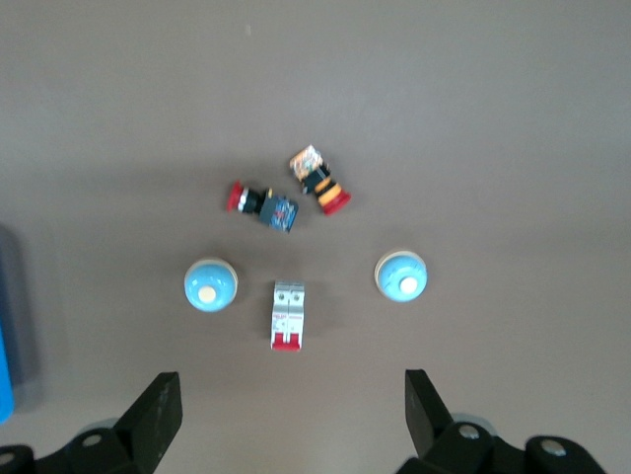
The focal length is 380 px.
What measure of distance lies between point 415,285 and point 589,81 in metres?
0.315

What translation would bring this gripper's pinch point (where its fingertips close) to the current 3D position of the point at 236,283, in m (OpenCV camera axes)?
(-0.089, -0.004, 0.304)

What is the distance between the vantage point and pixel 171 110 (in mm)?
426

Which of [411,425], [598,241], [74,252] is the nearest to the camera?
[411,425]

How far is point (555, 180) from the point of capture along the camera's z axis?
0.472 meters

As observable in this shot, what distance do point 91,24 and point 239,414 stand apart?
508mm

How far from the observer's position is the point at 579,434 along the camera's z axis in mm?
576

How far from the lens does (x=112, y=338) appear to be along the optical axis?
19.37 inches

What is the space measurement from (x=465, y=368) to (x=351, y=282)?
0.698 feet

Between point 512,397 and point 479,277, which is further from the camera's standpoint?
point 512,397

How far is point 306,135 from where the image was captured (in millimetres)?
442

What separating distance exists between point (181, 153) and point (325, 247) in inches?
7.99

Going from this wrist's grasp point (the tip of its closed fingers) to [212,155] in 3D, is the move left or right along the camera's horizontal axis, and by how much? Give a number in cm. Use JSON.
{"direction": "left", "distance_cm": 11.1}

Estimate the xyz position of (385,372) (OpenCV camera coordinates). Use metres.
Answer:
(0.095, 0.187, 0.530)

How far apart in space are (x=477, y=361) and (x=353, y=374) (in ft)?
0.579

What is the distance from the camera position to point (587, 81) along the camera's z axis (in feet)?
1.457

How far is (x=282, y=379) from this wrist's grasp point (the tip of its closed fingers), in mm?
385

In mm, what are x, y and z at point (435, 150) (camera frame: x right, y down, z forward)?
(141, -105, 455)

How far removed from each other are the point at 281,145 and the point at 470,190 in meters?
0.238

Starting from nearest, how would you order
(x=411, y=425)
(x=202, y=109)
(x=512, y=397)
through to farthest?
(x=411, y=425)
(x=202, y=109)
(x=512, y=397)

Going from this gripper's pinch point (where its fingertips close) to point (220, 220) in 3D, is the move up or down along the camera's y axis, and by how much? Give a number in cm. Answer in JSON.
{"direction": "up", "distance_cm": 8.1}

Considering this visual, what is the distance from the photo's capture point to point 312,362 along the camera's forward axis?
0.519 metres

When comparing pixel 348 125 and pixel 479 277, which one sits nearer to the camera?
pixel 348 125

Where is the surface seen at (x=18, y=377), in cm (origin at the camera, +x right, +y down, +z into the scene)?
(-39.5, 18.3, 49.8)

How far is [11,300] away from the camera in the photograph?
0.471 m

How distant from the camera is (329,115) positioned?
43.7 cm
